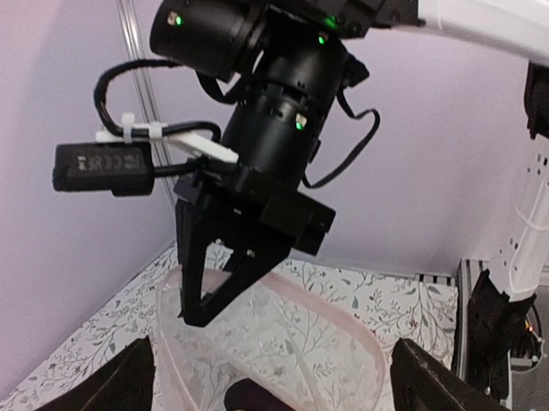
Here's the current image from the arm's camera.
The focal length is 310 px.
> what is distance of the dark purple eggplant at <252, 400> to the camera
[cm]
36.5 cm
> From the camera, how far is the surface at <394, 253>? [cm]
62.1 cm
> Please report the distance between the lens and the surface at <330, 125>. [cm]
54.2 cm
